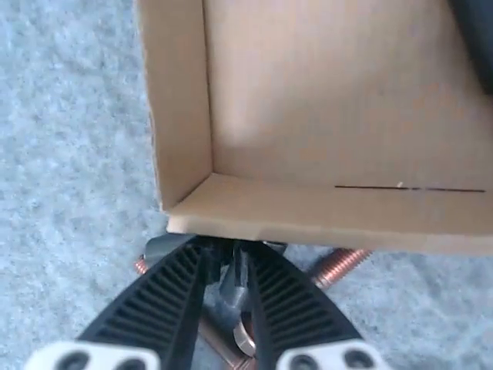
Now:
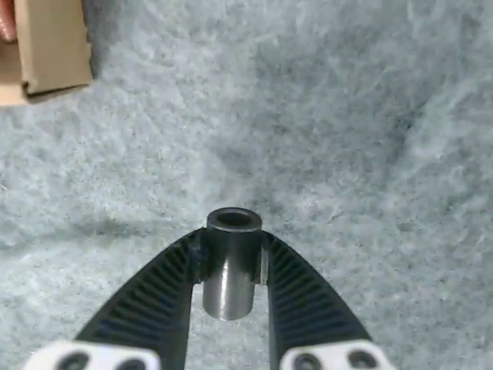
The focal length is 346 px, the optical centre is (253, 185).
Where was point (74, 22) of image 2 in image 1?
out of view
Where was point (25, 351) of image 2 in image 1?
out of view
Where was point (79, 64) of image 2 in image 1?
out of view
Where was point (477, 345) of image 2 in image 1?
out of view
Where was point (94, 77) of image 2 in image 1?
out of view
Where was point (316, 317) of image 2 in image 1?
on the gripper
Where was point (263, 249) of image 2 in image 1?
on the gripper
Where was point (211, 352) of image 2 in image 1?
out of view
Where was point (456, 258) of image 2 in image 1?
out of view
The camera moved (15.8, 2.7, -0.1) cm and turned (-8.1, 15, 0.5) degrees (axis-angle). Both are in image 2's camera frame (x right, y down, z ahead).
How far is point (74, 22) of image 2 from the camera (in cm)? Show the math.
In image 1: out of view, so can't triangulate
Depth ≈ 11.9 cm
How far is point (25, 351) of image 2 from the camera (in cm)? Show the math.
In image 1: out of view, so can't triangulate
Depth ≈ 18.6 cm
